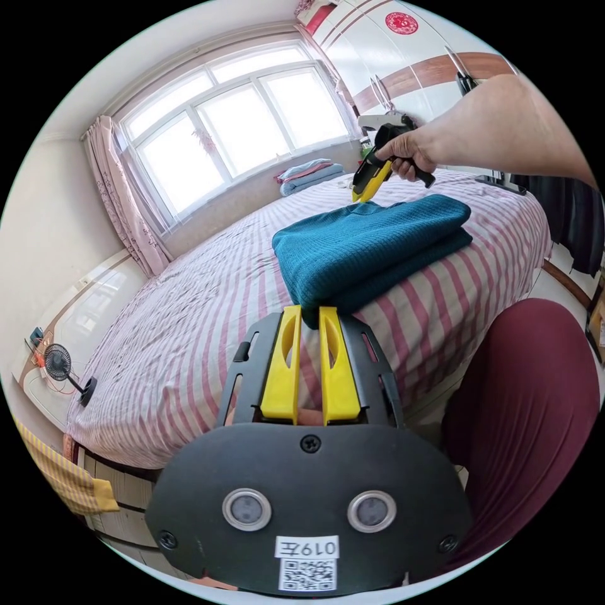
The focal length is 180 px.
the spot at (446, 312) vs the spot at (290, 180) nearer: spot at (446, 312)
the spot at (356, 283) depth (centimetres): 25
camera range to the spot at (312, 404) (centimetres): 26
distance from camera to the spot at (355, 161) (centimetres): 253
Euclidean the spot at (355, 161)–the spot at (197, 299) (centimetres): 349
